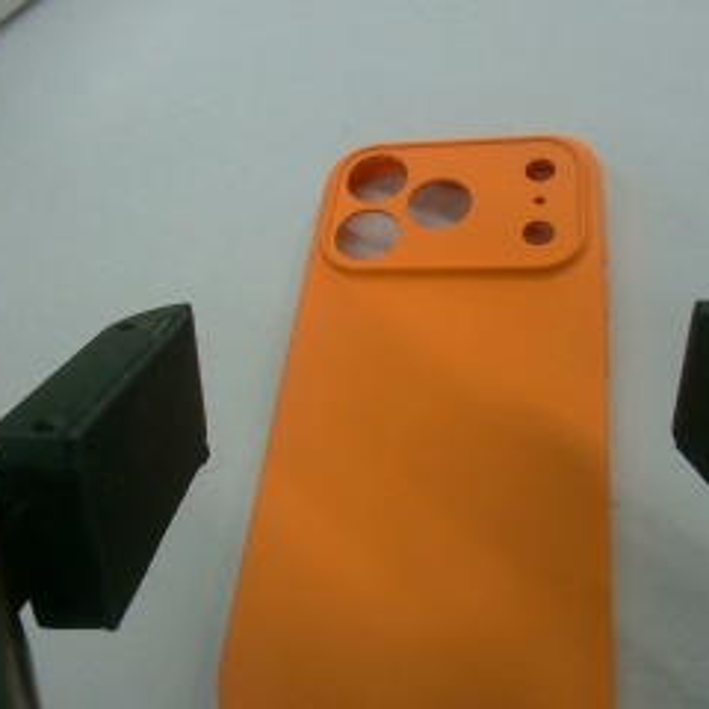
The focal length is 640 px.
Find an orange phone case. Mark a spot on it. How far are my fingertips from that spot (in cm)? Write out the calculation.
Where the fingertips would meet: at (445, 403), depth ≈ 11.2 cm
Orange phone case: at (423, 595), depth ≈ 12.2 cm
Forward = object depth - fingertip depth = 12.2 - 11.2 = 1.0 cm
Right of the fingertips ≈ -0.3 cm
Down from the fingertips ≈ 3.7 cm
Straight-line distance = √(forward² + right² + down²) = √(1.0² + (-0.3)² + 3.7²) = 3.8 cm
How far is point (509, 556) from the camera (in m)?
0.12
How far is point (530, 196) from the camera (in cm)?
16.2
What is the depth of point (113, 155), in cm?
21.9
